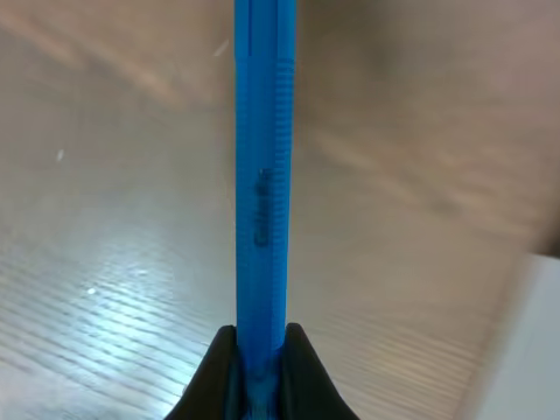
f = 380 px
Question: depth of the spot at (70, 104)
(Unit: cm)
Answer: approximately 19.8cm

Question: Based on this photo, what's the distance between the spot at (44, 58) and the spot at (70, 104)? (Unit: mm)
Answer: approximately 27mm

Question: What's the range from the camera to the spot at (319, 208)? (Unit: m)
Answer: approximately 0.227m

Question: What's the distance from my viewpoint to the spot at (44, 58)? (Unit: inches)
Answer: approximately 7.6in

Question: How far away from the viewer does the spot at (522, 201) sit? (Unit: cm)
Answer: approximately 24.7cm

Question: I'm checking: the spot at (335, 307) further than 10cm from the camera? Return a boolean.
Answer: true

